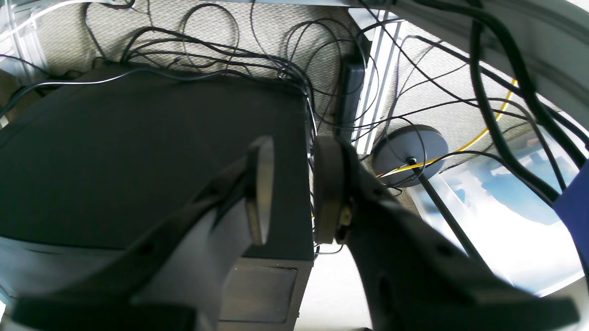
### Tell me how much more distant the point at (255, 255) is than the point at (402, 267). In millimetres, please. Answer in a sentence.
The point at (255, 255) is farther from the camera than the point at (402, 267) by 171 mm.

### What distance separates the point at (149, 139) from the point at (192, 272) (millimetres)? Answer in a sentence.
A string stretched from the point at (149, 139) to the point at (192, 272) would measure 345 mm.

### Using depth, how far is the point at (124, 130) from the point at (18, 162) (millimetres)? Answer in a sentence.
The real-world distance between the point at (124, 130) and the point at (18, 162) is approximately 117 mm.

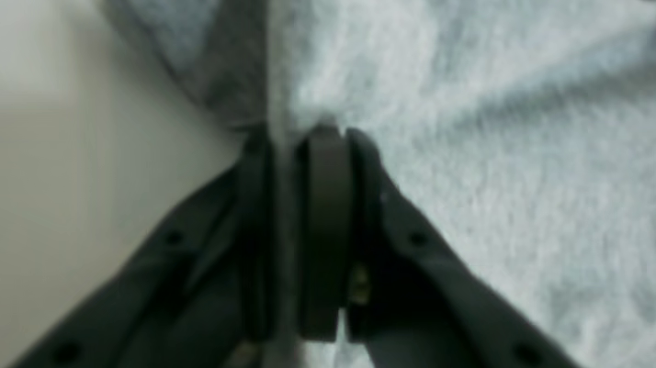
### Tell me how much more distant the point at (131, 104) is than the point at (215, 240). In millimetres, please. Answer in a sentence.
The point at (131, 104) is farther from the camera than the point at (215, 240) by 34 mm.

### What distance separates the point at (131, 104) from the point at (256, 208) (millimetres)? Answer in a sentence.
A string stretched from the point at (131, 104) to the point at (256, 208) would measure 51 mm.

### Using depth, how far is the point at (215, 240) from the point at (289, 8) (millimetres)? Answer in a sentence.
The real-world distance between the point at (215, 240) and the point at (289, 8) is approximately 55 mm.

